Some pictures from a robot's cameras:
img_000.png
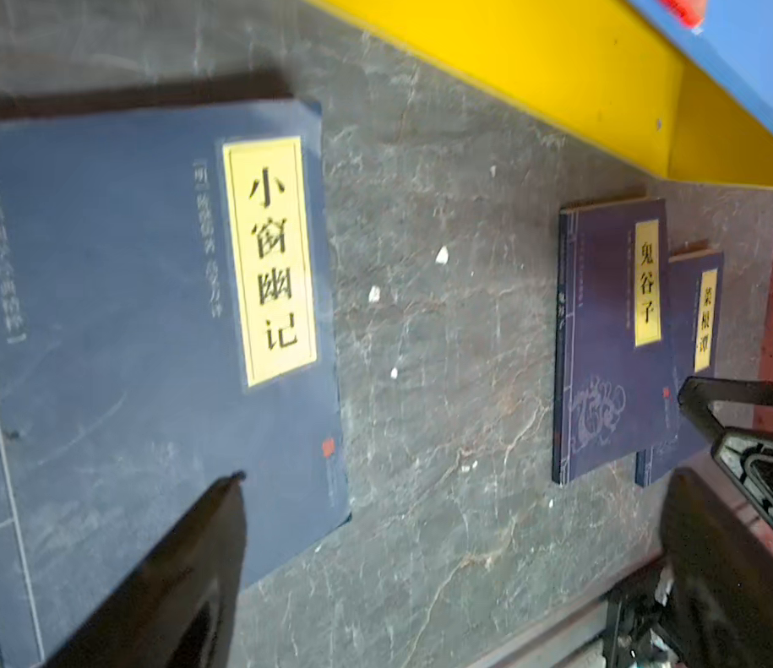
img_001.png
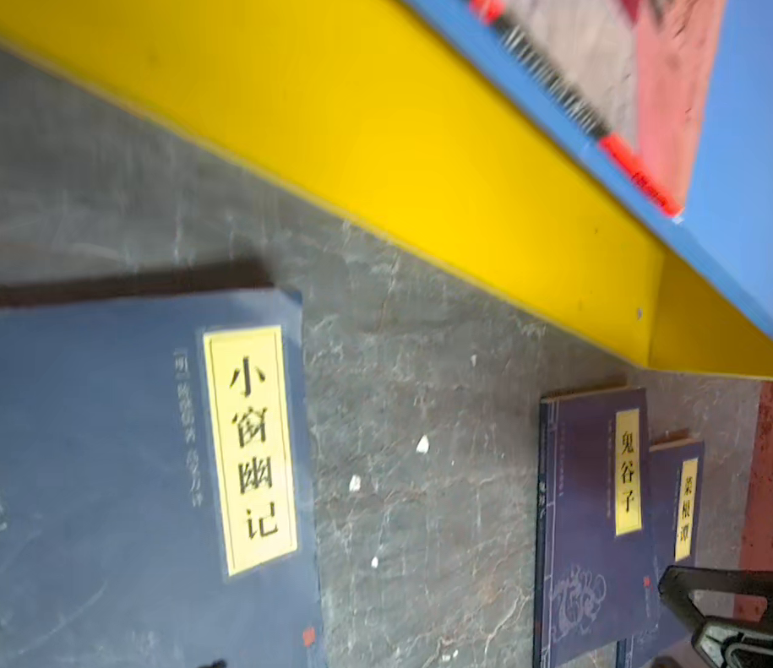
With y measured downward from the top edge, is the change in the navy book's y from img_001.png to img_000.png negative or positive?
Negative.
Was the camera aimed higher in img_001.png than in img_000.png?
Yes.
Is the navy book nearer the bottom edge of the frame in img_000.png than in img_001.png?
No.
